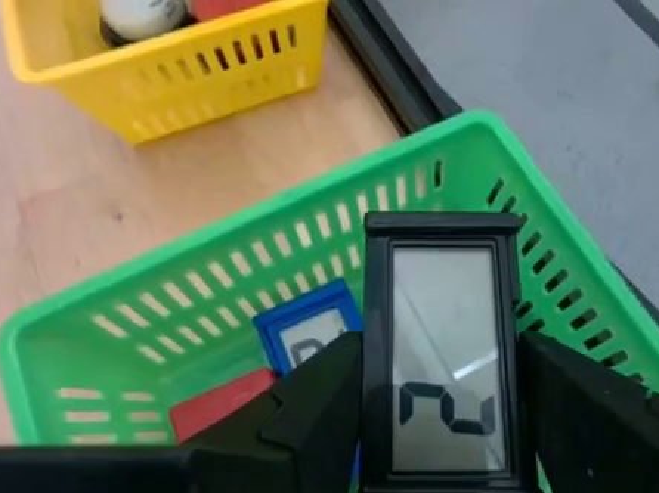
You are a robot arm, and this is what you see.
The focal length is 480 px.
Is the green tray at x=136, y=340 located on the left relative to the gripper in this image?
Yes
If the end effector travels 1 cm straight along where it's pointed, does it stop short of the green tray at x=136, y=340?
Yes
